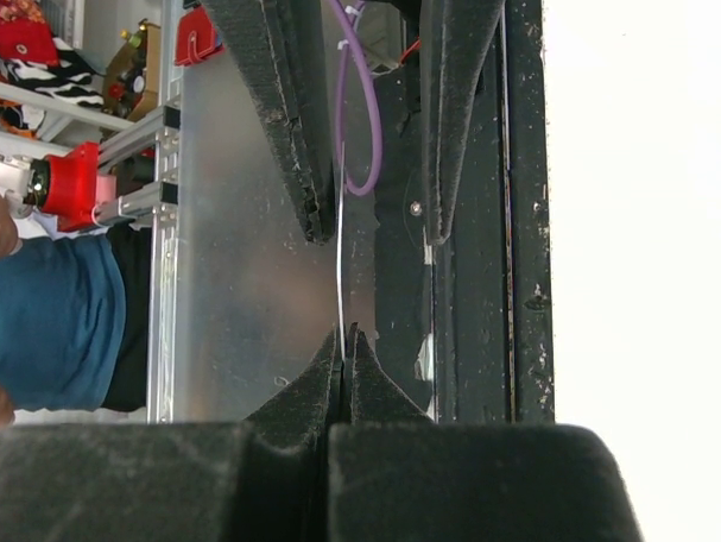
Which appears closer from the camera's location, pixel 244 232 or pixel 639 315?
pixel 639 315

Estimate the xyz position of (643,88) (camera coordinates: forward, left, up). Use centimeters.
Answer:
(29.4, -18.1, 11.7)

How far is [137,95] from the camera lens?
6.074 ft

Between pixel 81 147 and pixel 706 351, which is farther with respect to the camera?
pixel 81 147

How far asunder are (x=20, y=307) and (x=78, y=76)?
1.288 meters

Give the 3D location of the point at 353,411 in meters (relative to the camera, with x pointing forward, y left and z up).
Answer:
(0.083, 0.001, -0.025)

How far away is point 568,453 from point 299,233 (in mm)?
484

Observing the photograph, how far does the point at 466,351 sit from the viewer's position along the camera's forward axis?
36.5cm

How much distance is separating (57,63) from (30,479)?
209.8 centimetres

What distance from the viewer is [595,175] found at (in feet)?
1.016

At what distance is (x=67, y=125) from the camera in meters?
1.925

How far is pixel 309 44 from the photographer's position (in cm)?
9.9

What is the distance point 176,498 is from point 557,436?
2.7 cm

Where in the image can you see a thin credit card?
(340, 264)

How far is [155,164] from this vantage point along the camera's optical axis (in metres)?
0.778

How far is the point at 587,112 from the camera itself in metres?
0.316

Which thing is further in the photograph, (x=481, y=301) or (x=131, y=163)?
(x=131, y=163)

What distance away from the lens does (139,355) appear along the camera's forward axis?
36.18 inches
